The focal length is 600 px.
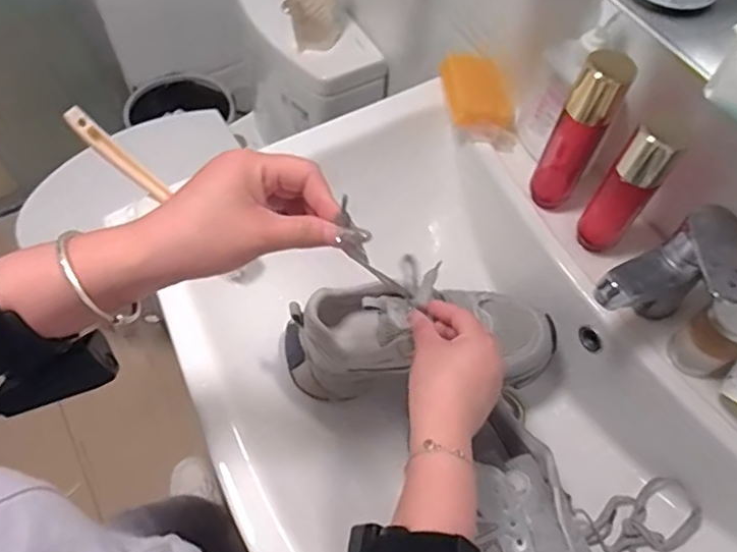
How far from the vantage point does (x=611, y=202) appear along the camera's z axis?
1.847 ft

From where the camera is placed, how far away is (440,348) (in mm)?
443

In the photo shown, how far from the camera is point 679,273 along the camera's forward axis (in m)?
0.510

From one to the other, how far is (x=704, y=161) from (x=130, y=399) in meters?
1.111

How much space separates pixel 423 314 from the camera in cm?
49.7

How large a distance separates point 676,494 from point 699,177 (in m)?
0.315

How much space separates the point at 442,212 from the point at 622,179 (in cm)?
24.1

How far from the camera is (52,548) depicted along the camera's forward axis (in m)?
0.216

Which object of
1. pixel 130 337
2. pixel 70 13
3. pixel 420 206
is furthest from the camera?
pixel 70 13

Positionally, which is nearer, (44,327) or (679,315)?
(44,327)

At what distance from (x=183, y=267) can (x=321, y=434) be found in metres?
0.295

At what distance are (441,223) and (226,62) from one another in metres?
0.965

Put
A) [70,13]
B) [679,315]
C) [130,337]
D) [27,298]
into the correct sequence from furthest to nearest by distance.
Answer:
1. [70,13]
2. [130,337]
3. [679,315]
4. [27,298]

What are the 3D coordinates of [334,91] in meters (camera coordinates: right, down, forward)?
(-0.055, -0.298, 0.977)

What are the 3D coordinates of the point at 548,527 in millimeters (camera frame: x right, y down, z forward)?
(156, 218, 515)

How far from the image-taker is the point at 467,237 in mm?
747

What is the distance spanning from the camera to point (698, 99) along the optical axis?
23.06 inches

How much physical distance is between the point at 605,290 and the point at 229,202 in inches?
12.12

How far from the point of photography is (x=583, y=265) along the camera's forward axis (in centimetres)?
61.0

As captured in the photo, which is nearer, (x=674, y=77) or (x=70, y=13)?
(x=674, y=77)

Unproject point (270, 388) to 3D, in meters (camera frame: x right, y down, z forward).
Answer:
(-0.095, 0.109, 0.579)

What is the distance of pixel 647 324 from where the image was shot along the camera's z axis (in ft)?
1.892

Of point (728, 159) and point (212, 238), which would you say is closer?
point (212, 238)
